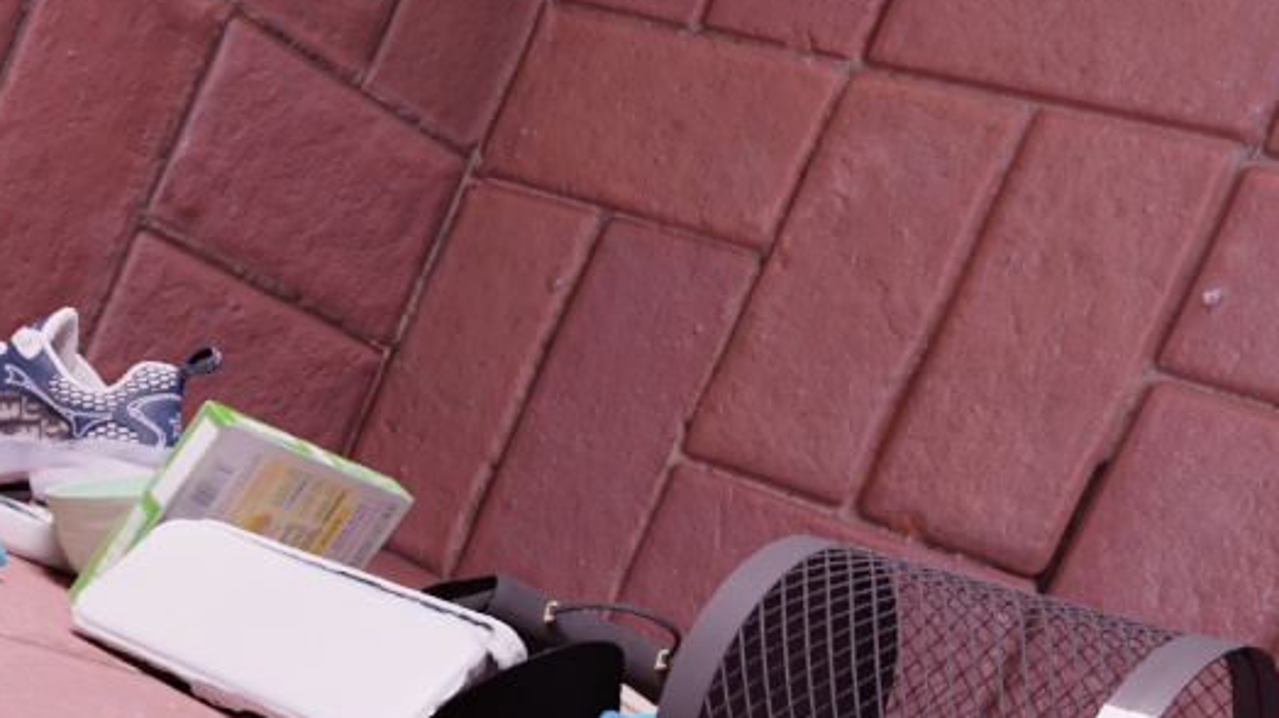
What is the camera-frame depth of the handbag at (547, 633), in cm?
155.0
